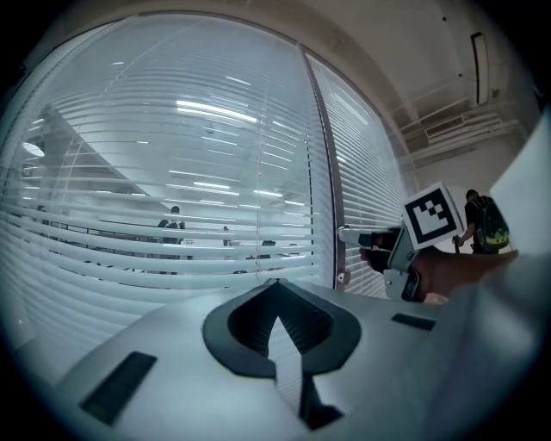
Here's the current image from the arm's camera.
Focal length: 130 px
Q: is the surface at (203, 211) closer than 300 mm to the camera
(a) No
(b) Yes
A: b
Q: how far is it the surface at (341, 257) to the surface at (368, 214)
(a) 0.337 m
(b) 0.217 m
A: b
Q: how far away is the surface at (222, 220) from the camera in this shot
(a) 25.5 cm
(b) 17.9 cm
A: b
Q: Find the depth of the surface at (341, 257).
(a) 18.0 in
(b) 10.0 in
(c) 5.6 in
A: b
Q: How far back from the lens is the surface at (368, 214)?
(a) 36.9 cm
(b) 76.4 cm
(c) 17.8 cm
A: a
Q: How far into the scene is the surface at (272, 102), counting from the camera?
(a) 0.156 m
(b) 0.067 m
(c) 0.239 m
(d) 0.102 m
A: c
